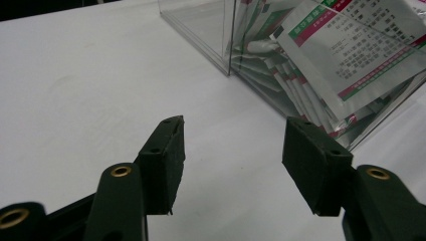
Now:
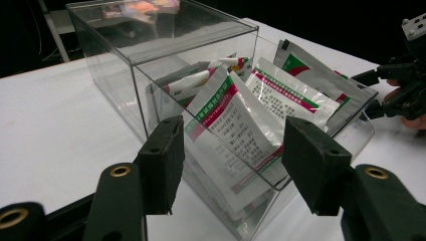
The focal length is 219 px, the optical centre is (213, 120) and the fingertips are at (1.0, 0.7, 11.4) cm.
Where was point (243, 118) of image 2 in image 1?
[383, 2]
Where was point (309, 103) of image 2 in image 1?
out of view
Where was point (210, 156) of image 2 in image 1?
[320, 59]
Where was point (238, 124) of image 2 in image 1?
[371, 12]
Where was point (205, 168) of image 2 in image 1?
[308, 75]
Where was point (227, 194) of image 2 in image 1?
[331, 102]
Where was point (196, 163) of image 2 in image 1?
[297, 72]
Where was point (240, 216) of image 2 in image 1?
[342, 126]
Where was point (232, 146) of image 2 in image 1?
[355, 41]
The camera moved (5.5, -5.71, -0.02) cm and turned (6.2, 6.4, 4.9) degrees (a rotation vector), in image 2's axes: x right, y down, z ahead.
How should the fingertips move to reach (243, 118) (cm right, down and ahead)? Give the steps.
Match in image 1: (383, 2)
Lens distortion: small
Corrected for the turn = (383, 2) rotated by (-6.2, -6.4, -4.9) degrees = (331, 27)
Parallax in y = 27 - 118 = -91 px
Pixels from centre = 27 - 120 = -93 px
Depth = (focal length * move down - pixels from centre * move ahead) / parallax = (219 * (-5.71) - (-93) * (-0.02)) / (-91) = (-1250.49 - 1.86) / (-91) = -1252.35 / (-91) = 13.8 cm
Right of the camera = (x - centre x) * depth / focal length = (243 - 213) * 13.8 / 219 = 1.9 cm
Down from the camera = (y - centre y) * depth / focal length = (118 - 120) * 13.8 / 219 = -0.1 cm
Offset = (right, down, depth) - fingertips = (1.9, -0.1, 13.8) - (1.0, 0.7, 11.4) = (0.9, -0.8, 2.4) cm
Between the fingers? no
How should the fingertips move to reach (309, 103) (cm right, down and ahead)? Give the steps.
Match in image 1: out of view, so can't triangulate
Depth by eye ~ 16.2 cm
Right of the camera = (x - centre x) * depth / focal length = (309 - 213) * 16.2 / 219 = 7.1 cm
Down from the camera = (y - centre y) * depth / focal length = (103 - 120) * 16.2 / 219 = -1.3 cm
Offset = (right, down, depth) - fingertips = (7.1, -1.3, 16.2) - (1.0, 0.7, 11.4) = (6.1, -2.0, 4.8) cm
Between the fingers? no
